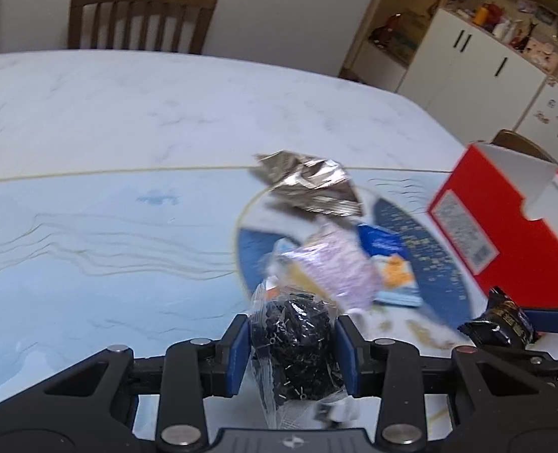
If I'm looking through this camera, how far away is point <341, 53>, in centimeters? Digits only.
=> 139.1
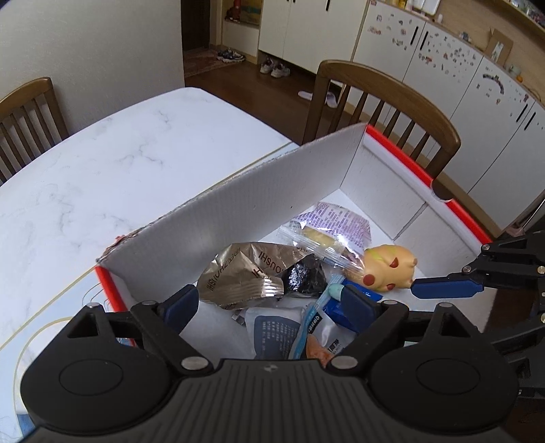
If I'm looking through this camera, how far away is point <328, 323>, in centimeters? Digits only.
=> 20.7
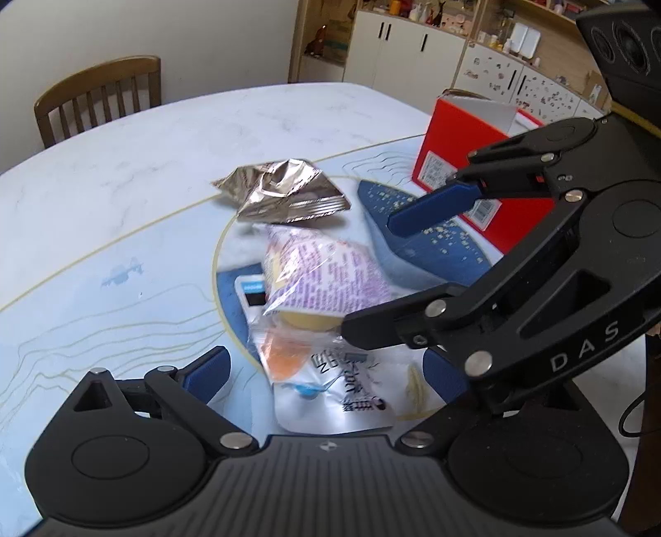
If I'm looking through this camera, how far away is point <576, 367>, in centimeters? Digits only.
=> 5.5
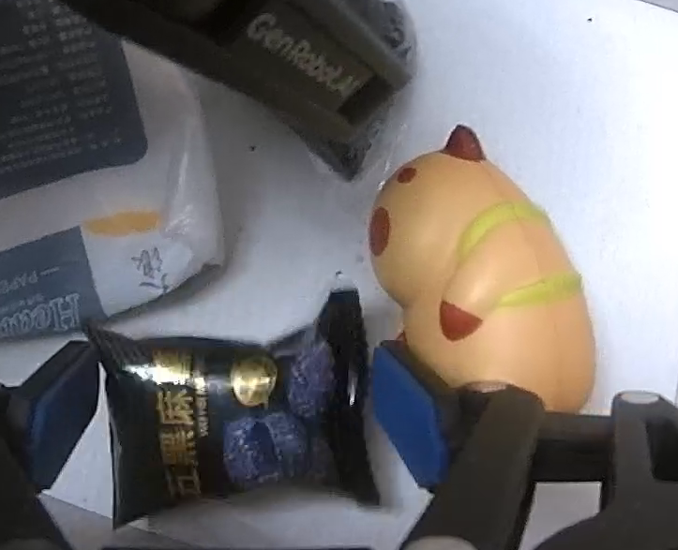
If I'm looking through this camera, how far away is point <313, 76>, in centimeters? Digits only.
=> 9.5
